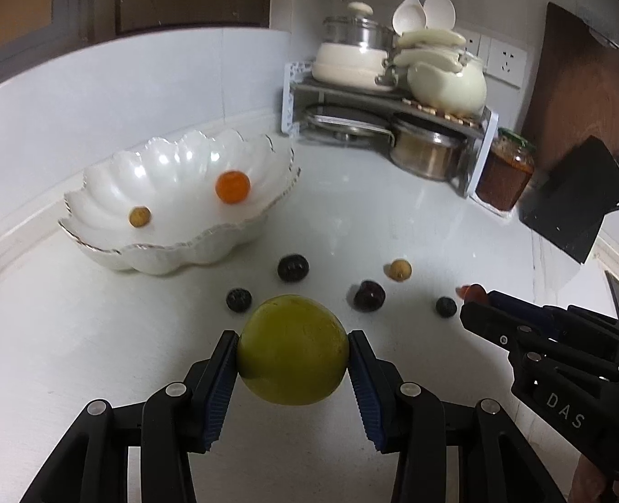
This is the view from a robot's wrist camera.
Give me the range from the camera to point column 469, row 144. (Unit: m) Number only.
0.444
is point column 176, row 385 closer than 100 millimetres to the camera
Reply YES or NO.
YES
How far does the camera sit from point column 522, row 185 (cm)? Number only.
39.2
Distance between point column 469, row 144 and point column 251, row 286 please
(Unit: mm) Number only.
471
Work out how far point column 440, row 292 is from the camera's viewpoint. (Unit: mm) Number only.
272
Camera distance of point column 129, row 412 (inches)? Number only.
2.4
